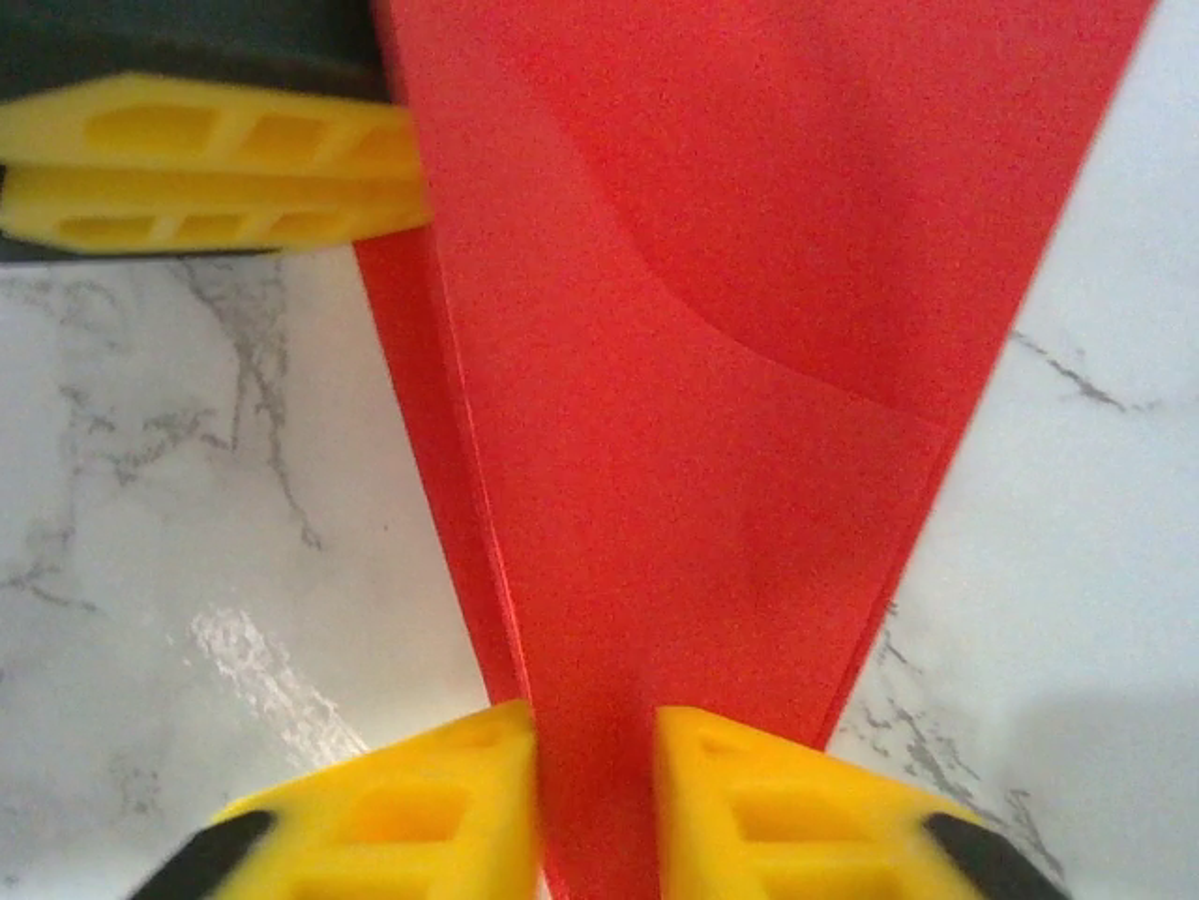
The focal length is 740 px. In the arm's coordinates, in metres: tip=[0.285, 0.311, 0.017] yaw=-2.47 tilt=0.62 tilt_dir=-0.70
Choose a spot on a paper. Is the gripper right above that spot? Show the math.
Paper: pixel (731, 375)
Where the gripper would land: (607, 736)
Gap right in the picture ≈ 0.017 m
Gap up in the picture ≈ 0.048 m
Picture right, in the arm's axes = (cos(yaw), sin(yaw)) = (cos(-2.47), sin(-2.47)) = (-0.783, -0.622)
Picture up, in the arm's axes = (-sin(yaw), cos(yaw)) = (0.622, -0.783)
Move = gap right × picture right + gap up × picture up = 0.017 × (-0.783, -0.622) + 0.048 × (0.622, -0.783) = (0.017, -0.048) m
Target = tip + move = (0.285, 0.311) + (0.017, -0.048) = (0.302, 0.263) m
Distance to move = √(0.017² + (-0.048)²) = 0.051 m
Lined up (within 0.02 m)? 0.051 ≥ 0.02, so no
